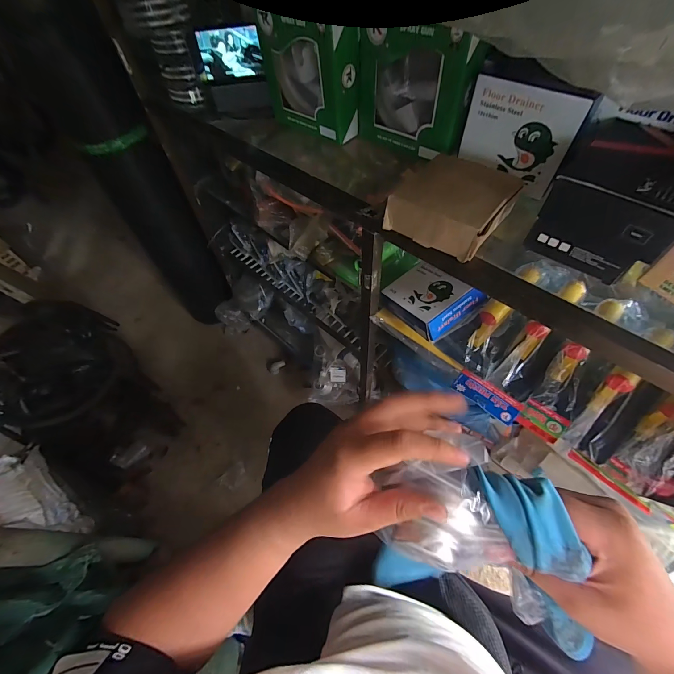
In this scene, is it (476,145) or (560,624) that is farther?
(476,145)

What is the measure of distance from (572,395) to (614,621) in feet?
1.225

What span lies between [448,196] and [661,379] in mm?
298

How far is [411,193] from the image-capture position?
1.318ft

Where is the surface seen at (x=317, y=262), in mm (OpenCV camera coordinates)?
(-48, -180, 759)

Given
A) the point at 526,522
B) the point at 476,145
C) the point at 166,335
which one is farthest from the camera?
the point at 166,335

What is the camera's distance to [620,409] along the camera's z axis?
1.548ft

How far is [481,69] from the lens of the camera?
0.400m

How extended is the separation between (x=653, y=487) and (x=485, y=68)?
0.602 metres

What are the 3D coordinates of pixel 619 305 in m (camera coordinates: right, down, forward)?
(0.477, -0.054, 0.532)

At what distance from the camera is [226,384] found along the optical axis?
132.4 cm

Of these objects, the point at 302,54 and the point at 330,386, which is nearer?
the point at 302,54

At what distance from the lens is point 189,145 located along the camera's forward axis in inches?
34.74

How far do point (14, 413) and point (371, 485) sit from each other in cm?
115.7

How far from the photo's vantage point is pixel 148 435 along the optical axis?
122.1cm

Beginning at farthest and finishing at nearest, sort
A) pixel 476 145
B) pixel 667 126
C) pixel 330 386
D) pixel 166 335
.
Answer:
1. pixel 166 335
2. pixel 330 386
3. pixel 476 145
4. pixel 667 126

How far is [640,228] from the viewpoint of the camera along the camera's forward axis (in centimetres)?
30.7

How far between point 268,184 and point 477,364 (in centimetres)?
55.9

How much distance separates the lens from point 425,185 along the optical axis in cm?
40.5

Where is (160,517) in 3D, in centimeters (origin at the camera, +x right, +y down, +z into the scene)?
(-58.9, 60.4, 105.0)

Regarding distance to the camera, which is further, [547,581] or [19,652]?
[19,652]

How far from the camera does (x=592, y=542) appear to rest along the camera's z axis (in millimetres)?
208

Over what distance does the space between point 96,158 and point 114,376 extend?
0.688 m
